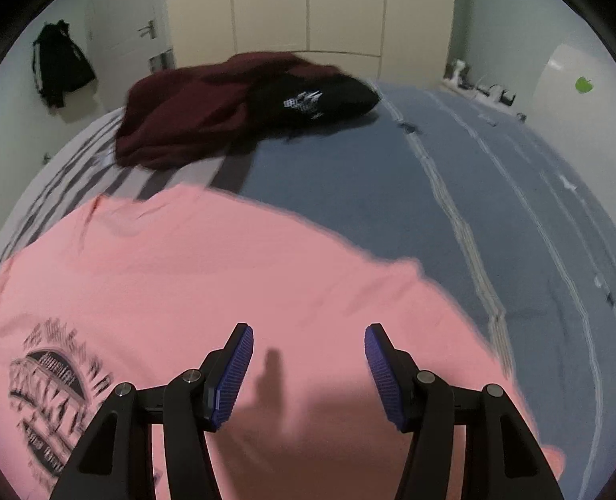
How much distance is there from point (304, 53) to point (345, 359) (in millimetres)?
1564

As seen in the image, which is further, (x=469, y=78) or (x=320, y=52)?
(x=320, y=52)

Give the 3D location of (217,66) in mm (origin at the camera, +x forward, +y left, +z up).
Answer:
(292, 143, 293)

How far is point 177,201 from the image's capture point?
0.774ft

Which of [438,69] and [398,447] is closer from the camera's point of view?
[398,447]

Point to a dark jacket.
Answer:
(60,76)

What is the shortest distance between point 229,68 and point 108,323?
0.351m

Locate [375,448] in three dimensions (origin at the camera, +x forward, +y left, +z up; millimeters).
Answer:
(107, -40, -116)

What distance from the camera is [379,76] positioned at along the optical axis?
119.7 centimetres

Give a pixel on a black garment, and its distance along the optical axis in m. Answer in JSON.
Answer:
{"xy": [319, 100], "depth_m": 0.316}

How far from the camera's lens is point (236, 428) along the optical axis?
116mm

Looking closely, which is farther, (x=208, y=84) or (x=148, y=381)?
(x=208, y=84)

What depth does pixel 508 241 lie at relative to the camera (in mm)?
215

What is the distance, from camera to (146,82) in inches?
11.66

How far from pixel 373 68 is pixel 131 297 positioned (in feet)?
5.257

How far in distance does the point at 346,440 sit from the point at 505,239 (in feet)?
0.858

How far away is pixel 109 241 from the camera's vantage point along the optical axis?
0.212 meters

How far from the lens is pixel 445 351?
134mm

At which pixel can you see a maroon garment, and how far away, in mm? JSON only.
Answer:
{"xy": [196, 112], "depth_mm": 273}

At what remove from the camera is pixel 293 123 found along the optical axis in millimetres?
336
